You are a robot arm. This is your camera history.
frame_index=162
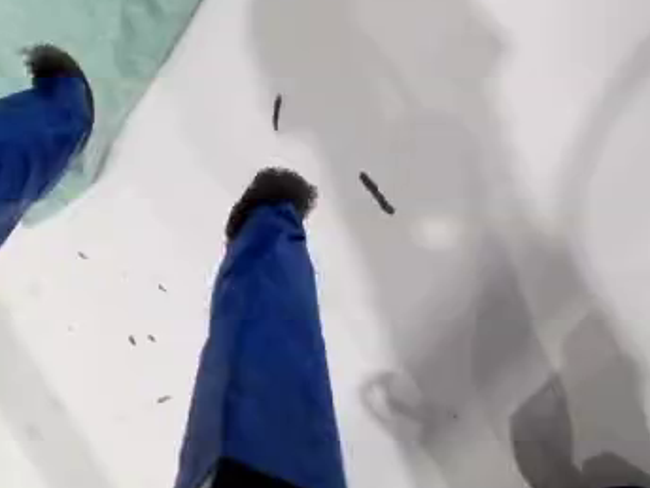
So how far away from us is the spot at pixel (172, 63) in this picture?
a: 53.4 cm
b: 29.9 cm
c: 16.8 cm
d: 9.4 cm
b: 29.9 cm
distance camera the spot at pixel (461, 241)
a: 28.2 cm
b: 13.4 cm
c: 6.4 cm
a: 28.2 cm
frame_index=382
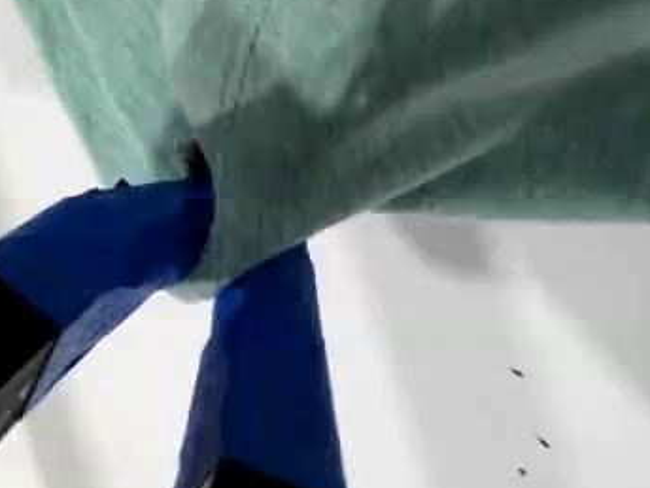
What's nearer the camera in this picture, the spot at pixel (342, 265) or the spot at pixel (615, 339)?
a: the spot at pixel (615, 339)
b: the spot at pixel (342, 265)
a: the spot at pixel (615, 339)
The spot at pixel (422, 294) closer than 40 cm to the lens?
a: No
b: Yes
b: Yes
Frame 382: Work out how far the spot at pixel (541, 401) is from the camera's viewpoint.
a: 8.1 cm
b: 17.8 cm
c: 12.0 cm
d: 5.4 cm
b: 17.8 cm
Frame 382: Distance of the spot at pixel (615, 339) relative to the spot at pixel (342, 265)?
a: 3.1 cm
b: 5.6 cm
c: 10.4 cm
b: 5.6 cm
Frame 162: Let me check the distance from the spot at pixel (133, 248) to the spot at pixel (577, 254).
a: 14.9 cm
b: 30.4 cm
a: 14.9 cm
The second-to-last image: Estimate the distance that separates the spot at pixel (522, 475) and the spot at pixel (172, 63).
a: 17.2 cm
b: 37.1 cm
a: 17.2 cm
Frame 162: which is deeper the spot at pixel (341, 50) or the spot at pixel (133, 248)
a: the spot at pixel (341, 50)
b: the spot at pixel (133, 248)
b: the spot at pixel (133, 248)
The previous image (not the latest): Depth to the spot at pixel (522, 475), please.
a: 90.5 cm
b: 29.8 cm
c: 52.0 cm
b: 29.8 cm
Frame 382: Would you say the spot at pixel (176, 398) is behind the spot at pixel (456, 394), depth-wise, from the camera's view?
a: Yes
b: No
a: Yes
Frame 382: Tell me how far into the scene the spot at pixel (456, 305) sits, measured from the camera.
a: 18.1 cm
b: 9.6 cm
a: 18.1 cm
